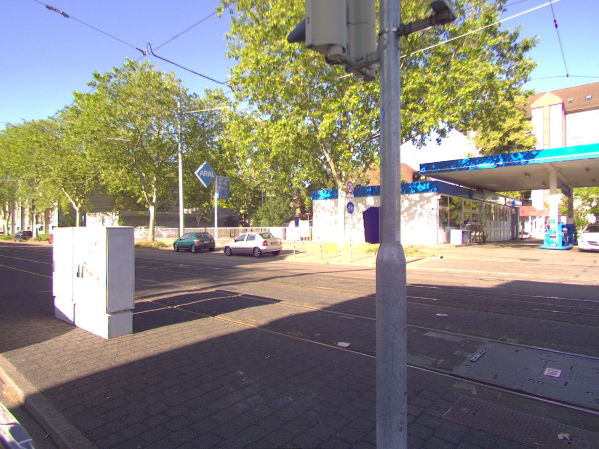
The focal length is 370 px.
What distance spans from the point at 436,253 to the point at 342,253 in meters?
4.89

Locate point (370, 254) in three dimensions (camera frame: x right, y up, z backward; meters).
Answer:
(3.73, -1.56, -19.73)

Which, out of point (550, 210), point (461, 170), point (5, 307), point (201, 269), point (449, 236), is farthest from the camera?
point (550, 210)

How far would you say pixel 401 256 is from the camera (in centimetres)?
1860

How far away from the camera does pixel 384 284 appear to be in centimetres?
896

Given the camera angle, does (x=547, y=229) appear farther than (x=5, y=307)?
Yes

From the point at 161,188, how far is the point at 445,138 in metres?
28.1

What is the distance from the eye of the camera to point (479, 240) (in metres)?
26.2

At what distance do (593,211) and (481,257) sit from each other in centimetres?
3319

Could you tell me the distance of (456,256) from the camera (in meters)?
18.4

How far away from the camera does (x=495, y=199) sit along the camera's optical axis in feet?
110

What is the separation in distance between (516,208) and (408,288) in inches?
1521

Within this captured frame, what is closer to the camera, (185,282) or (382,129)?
(382,129)

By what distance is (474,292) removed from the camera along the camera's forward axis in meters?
7.97

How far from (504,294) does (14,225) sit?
95818mm

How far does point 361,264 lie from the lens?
55.5ft

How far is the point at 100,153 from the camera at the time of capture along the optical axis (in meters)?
30.2

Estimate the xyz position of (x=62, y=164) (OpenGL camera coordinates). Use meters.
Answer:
(-23.59, 5.76, -36.60)

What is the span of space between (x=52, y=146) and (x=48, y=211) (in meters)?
19.2

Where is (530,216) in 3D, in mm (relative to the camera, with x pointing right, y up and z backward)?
(29551, 940, -48567)

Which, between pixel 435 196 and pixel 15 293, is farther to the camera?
pixel 435 196

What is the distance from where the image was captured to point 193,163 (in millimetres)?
32398

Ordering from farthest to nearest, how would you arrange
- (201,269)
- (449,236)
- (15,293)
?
1. (449,236)
2. (201,269)
3. (15,293)
